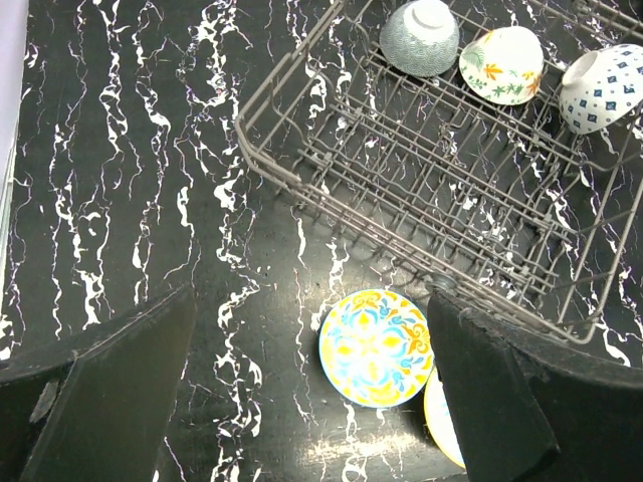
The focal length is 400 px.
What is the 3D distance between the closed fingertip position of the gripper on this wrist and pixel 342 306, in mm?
278

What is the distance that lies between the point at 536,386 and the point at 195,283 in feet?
1.396

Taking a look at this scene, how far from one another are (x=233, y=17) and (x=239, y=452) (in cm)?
57.7

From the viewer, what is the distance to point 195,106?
0.526 metres

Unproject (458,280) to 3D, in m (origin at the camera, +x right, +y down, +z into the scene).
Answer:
(0.174, 0.044, 0.474)

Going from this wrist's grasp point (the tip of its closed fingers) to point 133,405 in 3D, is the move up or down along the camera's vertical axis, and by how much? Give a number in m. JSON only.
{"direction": "down", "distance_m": 0.021}

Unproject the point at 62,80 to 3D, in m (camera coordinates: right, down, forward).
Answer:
(-0.337, -0.219, 0.520)

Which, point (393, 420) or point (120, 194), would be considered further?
point (120, 194)

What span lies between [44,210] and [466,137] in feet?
1.817

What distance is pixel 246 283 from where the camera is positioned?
46.8 cm

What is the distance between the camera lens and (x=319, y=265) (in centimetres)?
48.1

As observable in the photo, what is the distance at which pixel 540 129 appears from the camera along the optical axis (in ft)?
1.841

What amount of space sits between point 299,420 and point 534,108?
537mm

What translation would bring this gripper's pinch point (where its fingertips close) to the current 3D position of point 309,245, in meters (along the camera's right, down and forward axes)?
(-0.003, -0.017, 0.338)

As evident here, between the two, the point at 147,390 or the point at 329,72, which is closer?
the point at 147,390

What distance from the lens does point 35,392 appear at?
0.061m

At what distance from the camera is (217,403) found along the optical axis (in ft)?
1.410

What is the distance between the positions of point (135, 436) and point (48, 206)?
477mm

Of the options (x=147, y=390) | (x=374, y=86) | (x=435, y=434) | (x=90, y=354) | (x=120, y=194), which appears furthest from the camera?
(x=374, y=86)

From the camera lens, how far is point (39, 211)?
47.0 centimetres

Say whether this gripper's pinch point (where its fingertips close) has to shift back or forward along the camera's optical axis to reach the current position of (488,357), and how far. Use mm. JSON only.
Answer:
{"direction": "back", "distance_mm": 51}

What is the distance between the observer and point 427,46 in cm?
53.0

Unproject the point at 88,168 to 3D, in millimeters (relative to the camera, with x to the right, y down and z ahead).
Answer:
(-283, -95, 490)

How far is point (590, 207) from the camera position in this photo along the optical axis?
21.06 inches

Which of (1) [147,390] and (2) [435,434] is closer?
(1) [147,390]

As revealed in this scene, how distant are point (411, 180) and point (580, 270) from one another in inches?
9.79

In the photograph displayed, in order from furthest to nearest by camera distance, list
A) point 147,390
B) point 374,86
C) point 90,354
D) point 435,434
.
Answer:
point 374,86
point 435,434
point 147,390
point 90,354
